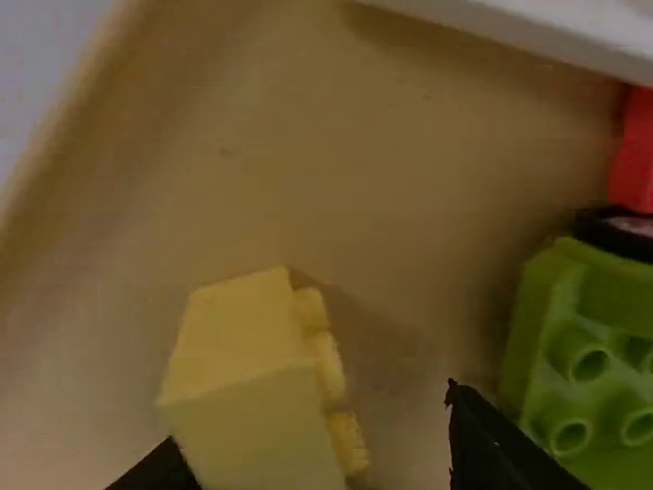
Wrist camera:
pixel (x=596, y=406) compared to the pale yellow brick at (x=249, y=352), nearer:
the pale yellow brick at (x=249, y=352)
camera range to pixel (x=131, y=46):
66 mm
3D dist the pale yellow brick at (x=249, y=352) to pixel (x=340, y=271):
33 mm
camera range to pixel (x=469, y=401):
83 mm
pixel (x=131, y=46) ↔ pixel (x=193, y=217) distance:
28 mm
